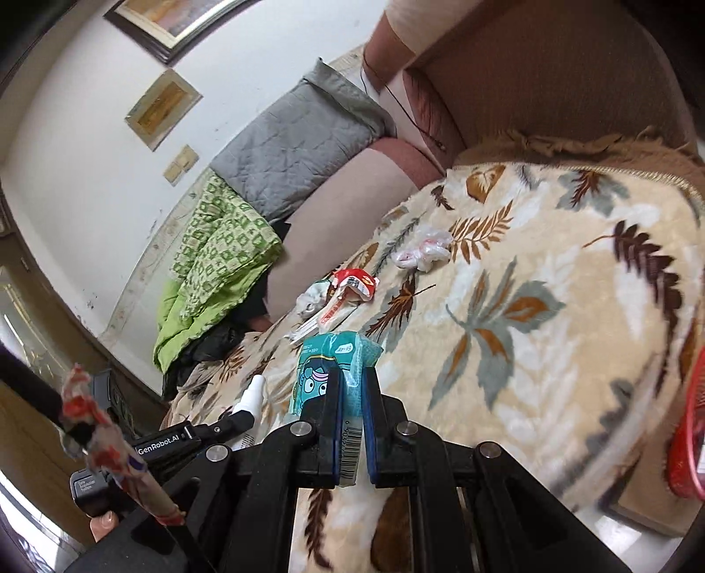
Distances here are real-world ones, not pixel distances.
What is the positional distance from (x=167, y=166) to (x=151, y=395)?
1152mm

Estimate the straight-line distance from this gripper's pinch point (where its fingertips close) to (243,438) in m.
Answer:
0.149

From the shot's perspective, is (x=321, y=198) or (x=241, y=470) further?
(x=321, y=198)

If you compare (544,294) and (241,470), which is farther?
(544,294)

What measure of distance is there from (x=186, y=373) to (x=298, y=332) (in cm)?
54.5

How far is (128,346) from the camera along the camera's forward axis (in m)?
1.132

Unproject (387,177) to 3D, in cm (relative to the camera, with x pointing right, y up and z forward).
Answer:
(11.8, 37.8, 73.3)

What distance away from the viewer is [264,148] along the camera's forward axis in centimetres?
76.9

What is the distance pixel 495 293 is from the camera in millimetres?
267

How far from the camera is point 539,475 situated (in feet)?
0.423

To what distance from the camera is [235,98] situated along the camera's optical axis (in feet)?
2.572

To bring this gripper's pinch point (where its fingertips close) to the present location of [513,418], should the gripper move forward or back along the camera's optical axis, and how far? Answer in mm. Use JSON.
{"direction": "forward", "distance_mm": 39}

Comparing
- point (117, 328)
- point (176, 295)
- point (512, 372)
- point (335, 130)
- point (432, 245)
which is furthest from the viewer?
point (117, 328)

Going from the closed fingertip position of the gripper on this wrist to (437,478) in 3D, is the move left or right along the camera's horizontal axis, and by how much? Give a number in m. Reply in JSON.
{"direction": "right", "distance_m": 0.021}

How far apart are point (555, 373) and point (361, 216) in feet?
2.247

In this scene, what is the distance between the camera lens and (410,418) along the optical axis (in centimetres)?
24.0

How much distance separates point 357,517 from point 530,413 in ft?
0.574

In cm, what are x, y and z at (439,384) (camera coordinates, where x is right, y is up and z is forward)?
(8.9, -7.7, 24.5)

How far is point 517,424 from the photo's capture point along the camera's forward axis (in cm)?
16.3

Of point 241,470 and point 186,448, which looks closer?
point 241,470

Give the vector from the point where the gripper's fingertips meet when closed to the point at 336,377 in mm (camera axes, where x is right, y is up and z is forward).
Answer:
(-6, 6, -18)

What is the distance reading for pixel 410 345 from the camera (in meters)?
0.319

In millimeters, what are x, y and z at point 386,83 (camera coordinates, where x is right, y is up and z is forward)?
(135, 776, 709)

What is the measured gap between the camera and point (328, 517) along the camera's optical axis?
208 mm

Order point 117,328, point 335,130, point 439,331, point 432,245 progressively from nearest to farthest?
1. point 439,331
2. point 432,245
3. point 335,130
4. point 117,328

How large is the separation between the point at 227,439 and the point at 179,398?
0.848 meters

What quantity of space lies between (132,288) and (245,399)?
4.107 feet
